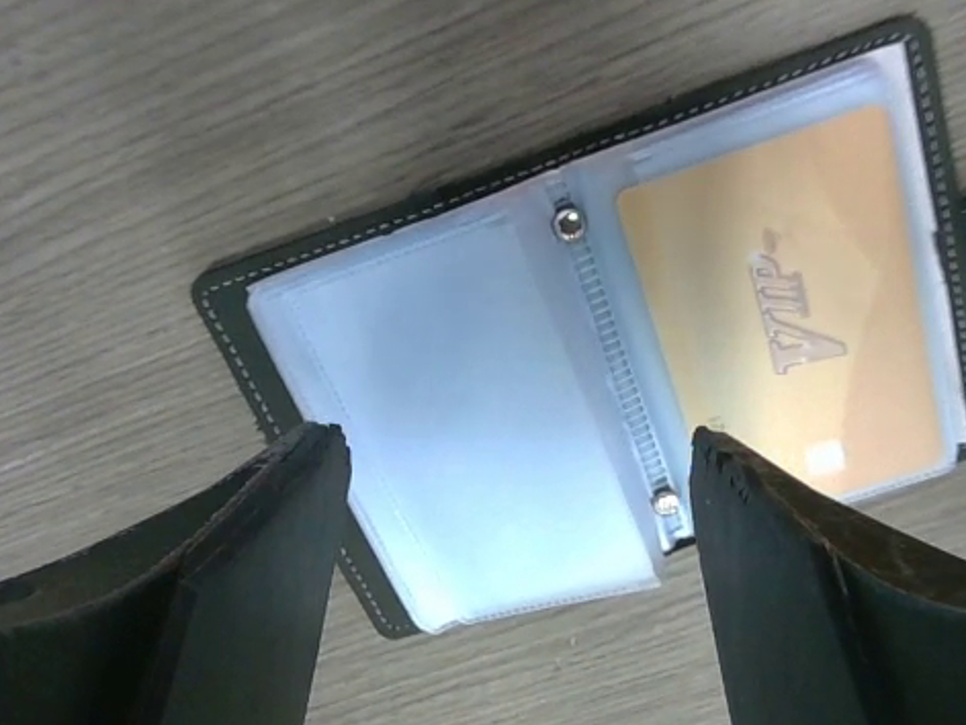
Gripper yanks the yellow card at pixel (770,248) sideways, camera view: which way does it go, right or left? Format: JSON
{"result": "left"}
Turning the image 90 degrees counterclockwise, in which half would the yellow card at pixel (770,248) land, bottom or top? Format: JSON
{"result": "top"}
